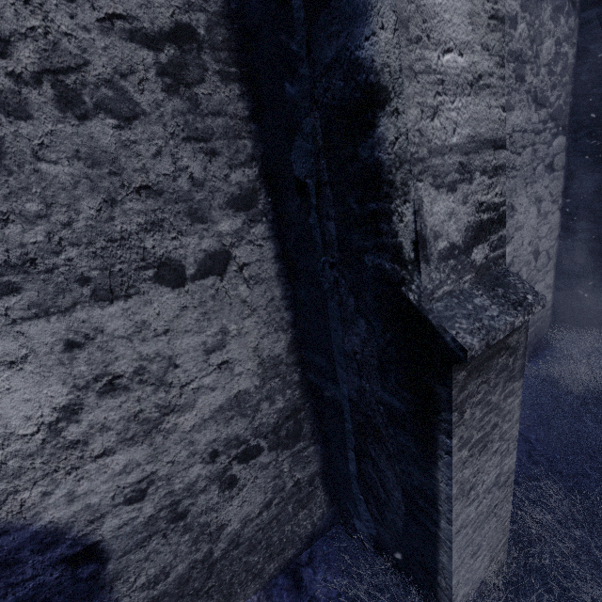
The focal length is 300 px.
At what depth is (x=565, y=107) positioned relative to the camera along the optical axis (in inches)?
143

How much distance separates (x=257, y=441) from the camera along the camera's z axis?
84.9 inches

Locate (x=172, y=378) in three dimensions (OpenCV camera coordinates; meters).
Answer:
(-0.75, 0.45, 1.76)

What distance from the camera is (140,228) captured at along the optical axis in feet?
5.05

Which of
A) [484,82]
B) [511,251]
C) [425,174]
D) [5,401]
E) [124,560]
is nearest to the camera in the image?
[425,174]

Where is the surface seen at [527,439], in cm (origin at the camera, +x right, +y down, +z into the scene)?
(246, 151, 327)

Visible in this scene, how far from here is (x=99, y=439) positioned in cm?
162

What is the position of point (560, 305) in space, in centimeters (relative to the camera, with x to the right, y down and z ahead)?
(386, 6, 448)

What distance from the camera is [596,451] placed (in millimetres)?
2727

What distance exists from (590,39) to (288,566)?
6.30m

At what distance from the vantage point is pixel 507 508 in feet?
5.97

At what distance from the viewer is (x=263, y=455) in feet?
7.25

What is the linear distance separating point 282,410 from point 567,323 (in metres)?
4.70

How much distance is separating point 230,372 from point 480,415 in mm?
1394

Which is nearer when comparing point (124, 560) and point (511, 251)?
point (124, 560)

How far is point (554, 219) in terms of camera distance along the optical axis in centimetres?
402

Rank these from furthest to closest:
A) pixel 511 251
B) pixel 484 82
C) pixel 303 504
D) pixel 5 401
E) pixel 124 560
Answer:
pixel 511 251, pixel 303 504, pixel 124 560, pixel 5 401, pixel 484 82

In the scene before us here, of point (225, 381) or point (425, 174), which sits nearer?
point (425, 174)

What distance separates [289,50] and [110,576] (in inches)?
118

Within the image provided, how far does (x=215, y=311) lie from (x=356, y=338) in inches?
33.6

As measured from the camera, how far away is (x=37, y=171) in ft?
4.26

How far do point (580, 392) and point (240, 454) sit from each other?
3.73 metres
